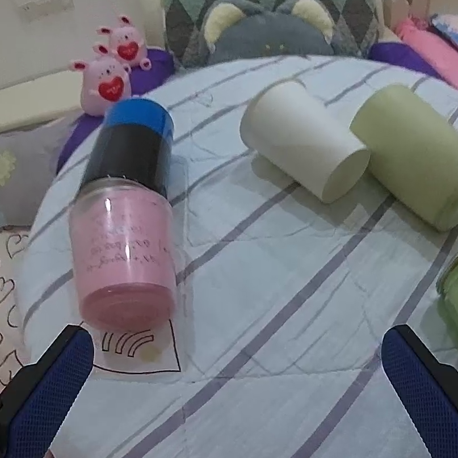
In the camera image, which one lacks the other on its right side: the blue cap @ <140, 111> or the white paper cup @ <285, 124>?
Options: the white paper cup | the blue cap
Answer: the white paper cup
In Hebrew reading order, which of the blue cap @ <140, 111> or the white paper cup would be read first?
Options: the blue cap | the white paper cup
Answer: the white paper cup
